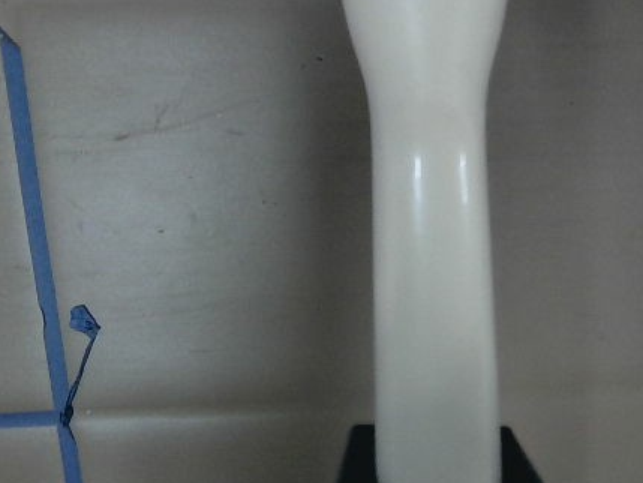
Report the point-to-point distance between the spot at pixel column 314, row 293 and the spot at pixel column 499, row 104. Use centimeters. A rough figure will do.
About 15 cm.
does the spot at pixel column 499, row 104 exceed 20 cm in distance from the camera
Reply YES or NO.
YES
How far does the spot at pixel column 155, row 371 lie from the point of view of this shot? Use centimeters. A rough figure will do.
Approximately 43 cm.
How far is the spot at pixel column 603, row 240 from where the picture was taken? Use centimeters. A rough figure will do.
Depth: 39 cm.
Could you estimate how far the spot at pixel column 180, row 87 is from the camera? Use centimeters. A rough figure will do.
Around 38 cm.
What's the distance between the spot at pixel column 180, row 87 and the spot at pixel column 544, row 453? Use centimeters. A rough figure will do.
About 31 cm apart.
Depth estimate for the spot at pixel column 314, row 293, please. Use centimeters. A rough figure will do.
Around 41 cm.
